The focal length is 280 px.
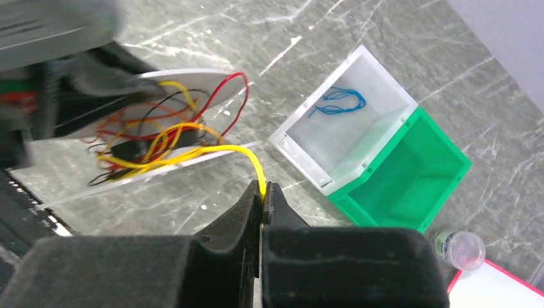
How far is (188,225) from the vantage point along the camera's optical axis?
394 millimetres

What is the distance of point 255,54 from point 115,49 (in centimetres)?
30.0

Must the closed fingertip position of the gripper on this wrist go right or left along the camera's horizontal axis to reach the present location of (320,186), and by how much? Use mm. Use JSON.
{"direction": "right", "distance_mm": 69}

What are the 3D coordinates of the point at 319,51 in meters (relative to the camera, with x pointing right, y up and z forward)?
(0.070, 0.167, 0.458)

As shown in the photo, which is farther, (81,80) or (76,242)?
(81,80)

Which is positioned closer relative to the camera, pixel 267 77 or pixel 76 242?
pixel 76 242

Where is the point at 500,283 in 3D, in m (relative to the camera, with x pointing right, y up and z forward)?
(0.347, -0.203, 0.429)

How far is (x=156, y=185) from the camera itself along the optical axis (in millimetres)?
391

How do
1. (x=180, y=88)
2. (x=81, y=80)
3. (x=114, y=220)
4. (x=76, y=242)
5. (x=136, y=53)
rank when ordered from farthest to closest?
(x=136, y=53) > (x=114, y=220) > (x=180, y=88) > (x=81, y=80) > (x=76, y=242)

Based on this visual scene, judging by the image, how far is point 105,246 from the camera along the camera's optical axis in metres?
0.03

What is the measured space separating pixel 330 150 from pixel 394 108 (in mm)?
117

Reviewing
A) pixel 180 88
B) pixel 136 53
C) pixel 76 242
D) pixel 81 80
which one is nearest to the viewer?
pixel 76 242

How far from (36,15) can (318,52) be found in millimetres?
414

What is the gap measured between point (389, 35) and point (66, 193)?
1.836 feet

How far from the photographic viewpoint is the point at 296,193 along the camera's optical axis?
430 millimetres

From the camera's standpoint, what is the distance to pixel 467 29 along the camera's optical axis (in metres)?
0.53

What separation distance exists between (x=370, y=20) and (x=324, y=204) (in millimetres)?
328

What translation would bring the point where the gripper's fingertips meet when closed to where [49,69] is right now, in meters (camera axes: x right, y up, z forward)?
(-0.074, 0.048, -0.053)

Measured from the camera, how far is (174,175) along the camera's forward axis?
15.56 inches

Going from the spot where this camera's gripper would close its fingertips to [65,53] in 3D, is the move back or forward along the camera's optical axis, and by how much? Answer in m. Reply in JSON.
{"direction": "back", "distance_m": 0.054}

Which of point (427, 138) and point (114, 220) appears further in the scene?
point (427, 138)

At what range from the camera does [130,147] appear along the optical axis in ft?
0.75

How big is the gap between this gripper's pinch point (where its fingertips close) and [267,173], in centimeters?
27.5

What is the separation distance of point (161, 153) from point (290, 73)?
10.74 inches

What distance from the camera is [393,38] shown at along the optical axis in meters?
0.49

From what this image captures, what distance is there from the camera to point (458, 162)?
1.333ft

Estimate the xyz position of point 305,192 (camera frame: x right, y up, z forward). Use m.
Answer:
(0.043, -0.061, 0.433)
